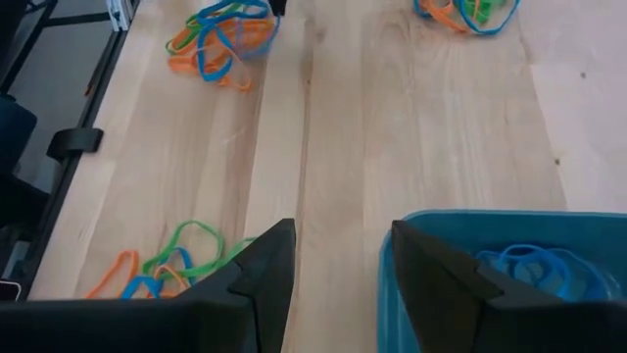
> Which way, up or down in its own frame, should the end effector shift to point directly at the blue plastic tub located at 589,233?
Shift down.
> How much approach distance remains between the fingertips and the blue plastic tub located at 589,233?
2.2 in along the approach axis.
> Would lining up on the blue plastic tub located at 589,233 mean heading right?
yes
